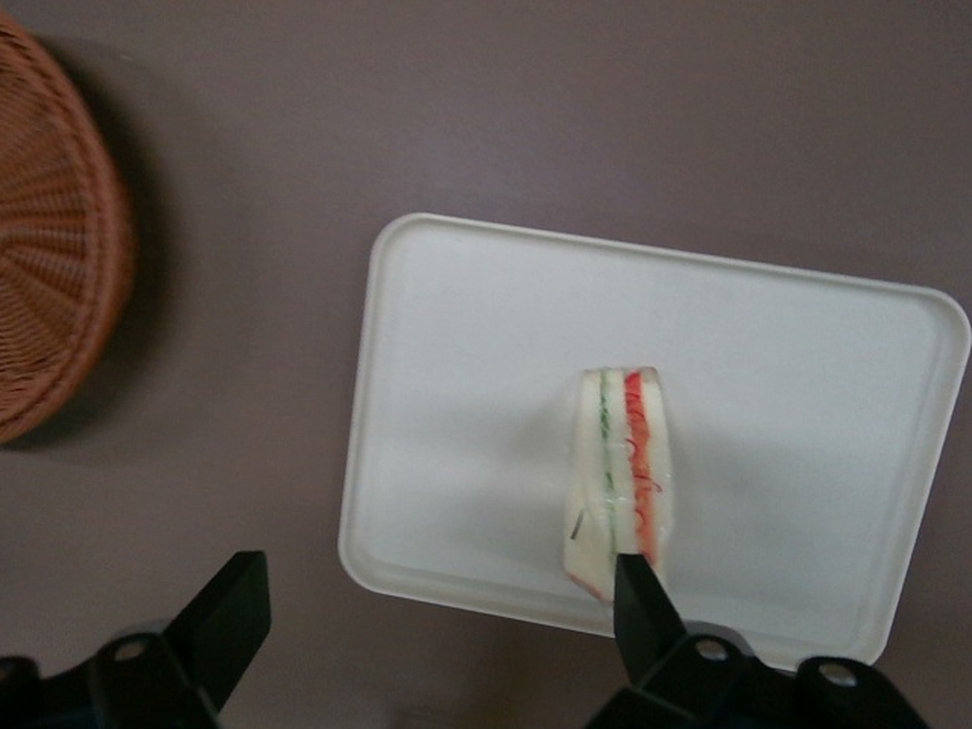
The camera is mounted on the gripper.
Input: Along the line the hand is pointing, how far ahead of the fingertips does the cream tray located at (456, 380) lie? Roughly is fine. Answer in a sentence.
Output: I'd say 24 cm.
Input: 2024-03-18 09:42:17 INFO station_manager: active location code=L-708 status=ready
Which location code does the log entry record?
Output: Location code L-708
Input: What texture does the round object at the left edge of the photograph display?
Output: It displays a woven, wicker-like texture with strands radiating outward toward a braided rim.
Input: Test item: indicate whether the sandwich located at (621, 494) is located left or right of the gripper. Tell me briefly.
Output: Right, that's it.
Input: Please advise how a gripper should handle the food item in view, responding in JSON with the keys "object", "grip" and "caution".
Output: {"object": "sandwich", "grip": "close gently on opposite sides with light force", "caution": "avoid squeezing, as soft food may deform"}
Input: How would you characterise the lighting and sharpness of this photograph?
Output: The lighting is dim and diffuse, and the image appears somewhat soft and grainy.
